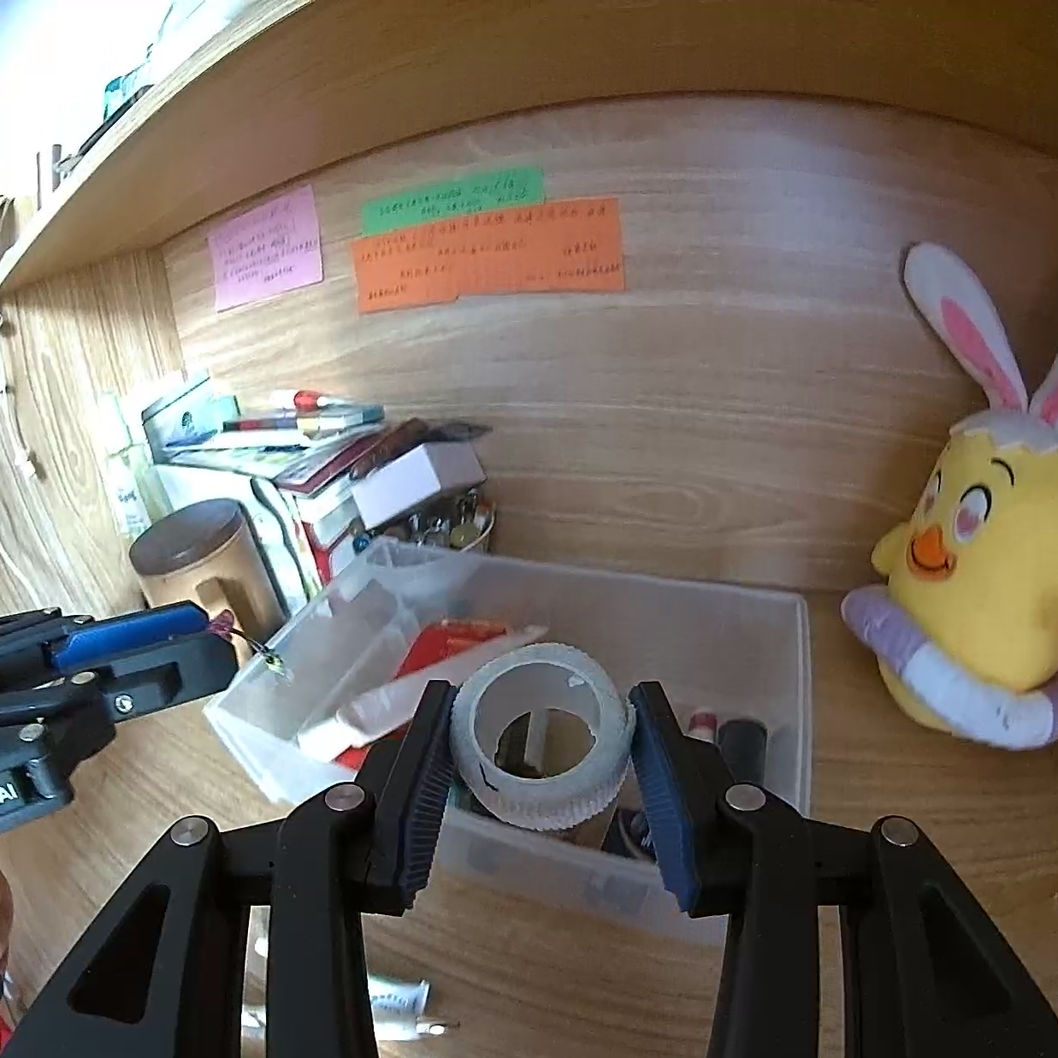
The arm nudges the yellow chick plush directly toward the white tape roll. In which image direction does the yellow chick plush move, right or left?
Answer:
left
If the image is given a quarter turn counterclockwise, would the yellow chick plush end up above or below the white tape roll?
Answer:
above
Would the white tape roll need a longer hook than the yellow chick plush to pull it in to the camera?
Answer:
no
If the two were slid sideways, each keeping its distance from the camera, until they overlapped in the picture, which of the yellow chick plush or the white tape roll would be on top?
Answer:
the white tape roll
